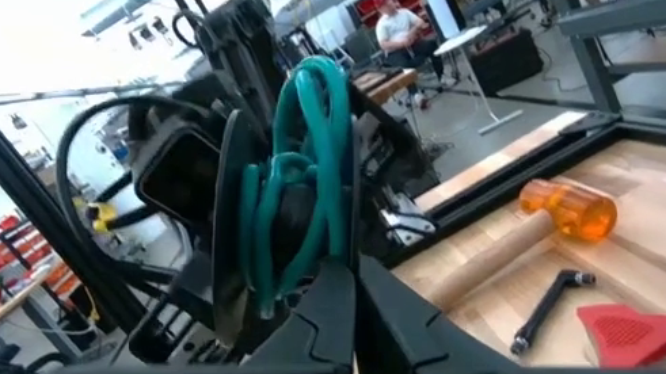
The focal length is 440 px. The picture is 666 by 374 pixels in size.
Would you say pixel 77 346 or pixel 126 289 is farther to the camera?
pixel 77 346

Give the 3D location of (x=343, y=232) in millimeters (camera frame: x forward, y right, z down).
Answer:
(115, 3, 12)

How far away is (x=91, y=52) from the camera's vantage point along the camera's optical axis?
175.54 inches

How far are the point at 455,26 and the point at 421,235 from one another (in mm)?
2901

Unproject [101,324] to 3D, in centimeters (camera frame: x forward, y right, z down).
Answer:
(350.6, -192.6, 114.2)

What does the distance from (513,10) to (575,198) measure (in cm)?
499.2

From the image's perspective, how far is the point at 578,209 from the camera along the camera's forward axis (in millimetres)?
462

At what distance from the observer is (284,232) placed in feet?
0.413

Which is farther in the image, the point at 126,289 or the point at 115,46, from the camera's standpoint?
the point at 115,46

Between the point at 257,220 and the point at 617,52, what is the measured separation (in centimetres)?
219.0

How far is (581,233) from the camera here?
0.466 metres

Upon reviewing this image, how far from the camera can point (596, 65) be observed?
1.850m

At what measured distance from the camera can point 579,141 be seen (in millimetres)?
632

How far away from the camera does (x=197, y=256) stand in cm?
21.4

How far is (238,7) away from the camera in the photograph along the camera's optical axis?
471mm

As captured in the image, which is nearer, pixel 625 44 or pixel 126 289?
pixel 126 289

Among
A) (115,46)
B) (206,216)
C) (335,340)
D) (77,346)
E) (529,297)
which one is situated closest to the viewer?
(335,340)

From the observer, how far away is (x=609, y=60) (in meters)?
1.875

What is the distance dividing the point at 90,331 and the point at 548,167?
3853mm

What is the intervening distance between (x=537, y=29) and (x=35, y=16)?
490.5cm

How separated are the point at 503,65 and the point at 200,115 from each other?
13.033ft

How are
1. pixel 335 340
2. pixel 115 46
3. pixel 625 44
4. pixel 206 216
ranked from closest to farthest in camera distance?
pixel 335 340
pixel 206 216
pixel 625 44
pixel 115 46

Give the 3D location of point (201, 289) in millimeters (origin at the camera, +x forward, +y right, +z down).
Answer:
(206, -63, 49)
